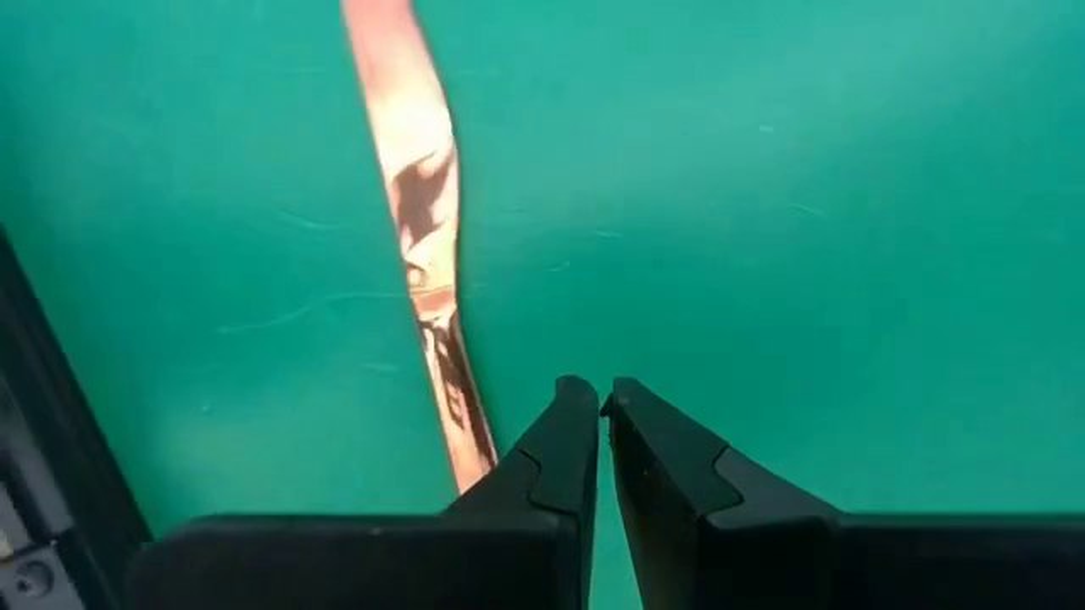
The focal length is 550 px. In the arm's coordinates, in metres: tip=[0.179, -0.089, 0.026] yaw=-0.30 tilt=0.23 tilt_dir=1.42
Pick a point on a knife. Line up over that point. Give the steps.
Knife: at (416, 221)
Where the gripper would land: (591, 368)
Offset right in the picture ≈ -0.044 m
Offset up in the picture ≈ 0.039 m
Picture right, in the arm's axes = (cos(yaw), sin(yaw)) = (cos(-0.30), sin(-0.30)) = (0.955, -0.296)
Picture up, in the arm's axes = (-sin(yaw), cos(yaw)) = (0.296, 0.955)
Move = offset right × picture right + offset up × picture up = -0.044 × (0.955, -0.296) + 0.039 × (0.296, 0.955) = (-0.030, 0.050) m
Goal = tip + move = (0.179, -0.089) + (-0.030, 0.050) = (0.149, -0.039) m
Distance to move = √((-0.030)² + 0.050²) = 0.058 m
Lined up already (within 0.02 m)? 0.058 ≥ 0.02, so no
